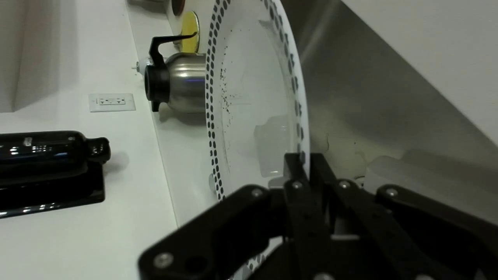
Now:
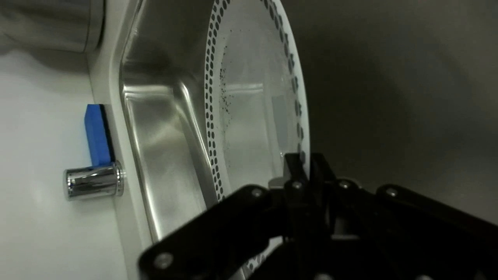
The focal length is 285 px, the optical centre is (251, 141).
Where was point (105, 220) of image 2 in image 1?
hidden
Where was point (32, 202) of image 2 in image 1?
[192, 195]
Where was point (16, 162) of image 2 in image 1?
[181, 175]
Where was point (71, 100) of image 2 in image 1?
[199, 140]
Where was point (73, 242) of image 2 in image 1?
hidden
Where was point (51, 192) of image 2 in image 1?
[200, 189]
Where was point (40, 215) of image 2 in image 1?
[197, 201]
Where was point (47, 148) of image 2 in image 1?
[193, 167]
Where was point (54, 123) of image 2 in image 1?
[194, 153]
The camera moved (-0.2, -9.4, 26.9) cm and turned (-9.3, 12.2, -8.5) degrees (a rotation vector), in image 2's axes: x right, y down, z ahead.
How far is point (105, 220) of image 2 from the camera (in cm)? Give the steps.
Same point in image 1: hidden, so can't triangulate
Depth ≈ 41.9 cm
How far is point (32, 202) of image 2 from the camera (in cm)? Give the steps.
Same point in image 1: (192, 195)
Lens distortion: small
Without the rotation = (192, 195) rotated by (9.3, -12.2, 8.5) degrees = (122, 136)
Shift in x = 122 - 32 = 90 px
Pixels from centre = 122 - 251 = -129 px
Depth = (focal length * move right - pixels from centre * move ahead) / shift = (285 * (-0.2) - (-129) * 26.9) / 90 = (-57 - (-3470.1)) / 90 = 3413.1 / 90 = 37.9 cm
